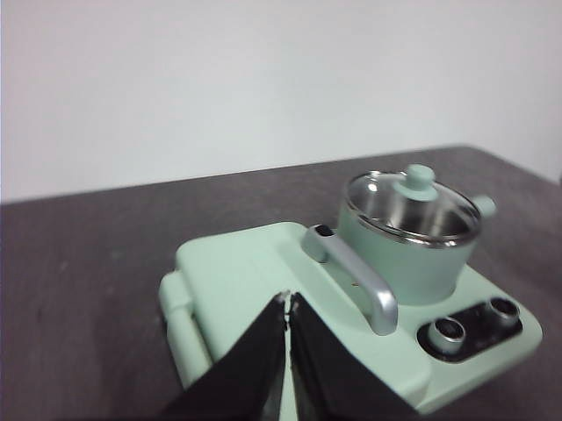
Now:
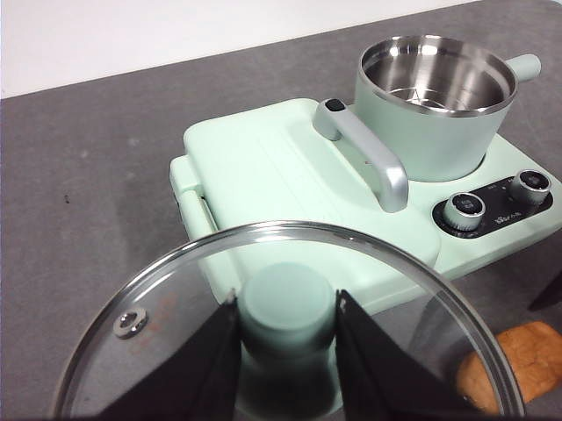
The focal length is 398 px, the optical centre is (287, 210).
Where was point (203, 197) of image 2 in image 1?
[193, 316]
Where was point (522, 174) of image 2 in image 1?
[492, 301]
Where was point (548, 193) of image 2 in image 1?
[518, 320]
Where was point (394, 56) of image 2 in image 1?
[372, 190]
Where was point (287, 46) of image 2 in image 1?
[266, 174]
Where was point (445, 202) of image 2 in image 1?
[428, 325]
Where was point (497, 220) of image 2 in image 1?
[477, 345]
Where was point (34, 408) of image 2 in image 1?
out of view
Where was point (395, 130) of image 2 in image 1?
[379, 256]
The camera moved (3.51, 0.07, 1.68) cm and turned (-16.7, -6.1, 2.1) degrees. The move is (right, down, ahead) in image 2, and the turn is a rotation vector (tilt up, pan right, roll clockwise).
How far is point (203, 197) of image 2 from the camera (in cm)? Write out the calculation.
Match in image 1: (193, 316)
Lens distortion: small
Corrected for the turn = (193, 316) rotated by (16.7, 6.1, -2.1) degrees = (241, 199)
Disparity in x = 241 - 203 = 38 px
Pixels from centre = 241 - 287 = -46 px
Depth = (focal length * move right - pixels from centre * move ahead) / disparity = (398 * 3.51 - (-46) * 1.68) / 38 = (1396.98 - (-77.28)) / 38 = 1474.26 / 38 = 38.8 cm
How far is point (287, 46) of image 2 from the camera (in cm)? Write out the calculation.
Match in image 1: (266, 174)
Lens distortion: small
Corrected for the turn = (266, 174) rotated by (16.7, 6.1, -2.1) degrees = (305, 50)
Disparity in x = 305 - 287 = 18 px
Pixels from centre = 305 - 287 = 18 px
Depth = (focal length * move right - pixels from centre * move ahead) / disparity = (398 * 3.51 - 18 * 1.68) / 18 = (1396.98 - 30.24) / 18 = 1366.74 / 18 = 75.9 cm
